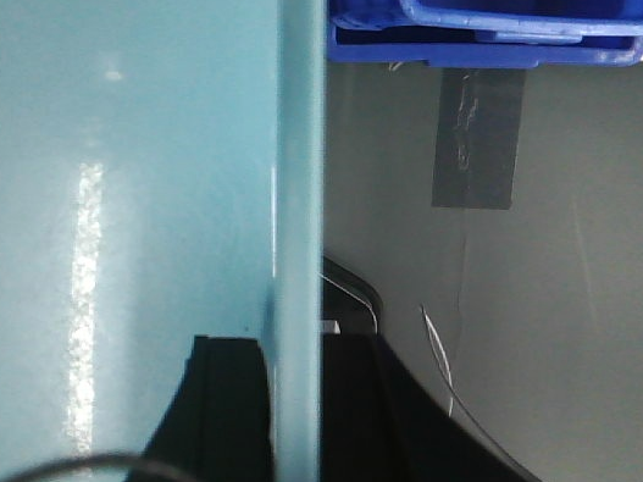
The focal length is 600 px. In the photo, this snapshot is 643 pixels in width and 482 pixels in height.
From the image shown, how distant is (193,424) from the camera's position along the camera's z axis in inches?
3.58

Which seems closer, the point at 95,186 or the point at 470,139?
the point at 95,186

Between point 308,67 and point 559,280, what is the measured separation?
3.337 ft

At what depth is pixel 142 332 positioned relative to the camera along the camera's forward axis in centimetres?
20.6

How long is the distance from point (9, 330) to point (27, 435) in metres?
0.037

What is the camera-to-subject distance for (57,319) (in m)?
0.204

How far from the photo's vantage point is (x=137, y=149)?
203 millimetres

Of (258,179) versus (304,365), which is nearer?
(304,365)

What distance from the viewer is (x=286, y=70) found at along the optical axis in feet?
0.404

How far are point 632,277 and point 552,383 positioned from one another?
0.258 meters

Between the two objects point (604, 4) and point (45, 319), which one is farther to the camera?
point (604, 4)

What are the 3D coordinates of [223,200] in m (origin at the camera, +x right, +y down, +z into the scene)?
(-0.034, -0.014, 0.210)

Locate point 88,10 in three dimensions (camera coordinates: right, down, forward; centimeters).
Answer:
(-7.9, -7.8, 19.9)

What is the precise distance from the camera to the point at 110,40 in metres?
0.201

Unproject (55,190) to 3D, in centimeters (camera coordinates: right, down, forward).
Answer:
(-9.0, -1.7, 20.1)

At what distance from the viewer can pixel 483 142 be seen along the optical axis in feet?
3.999

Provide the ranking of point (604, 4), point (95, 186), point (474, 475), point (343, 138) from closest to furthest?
1. point (474, 475)
2. point (95, 186)
3. point (604, 4)
4. point (343, 138)

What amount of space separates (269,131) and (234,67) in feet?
0.084

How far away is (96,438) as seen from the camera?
213 mm

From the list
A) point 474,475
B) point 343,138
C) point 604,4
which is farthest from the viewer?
point 343,138

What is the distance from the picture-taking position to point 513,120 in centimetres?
109.2

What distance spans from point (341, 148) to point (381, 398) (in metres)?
1.178

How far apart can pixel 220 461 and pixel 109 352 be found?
5.34 inches
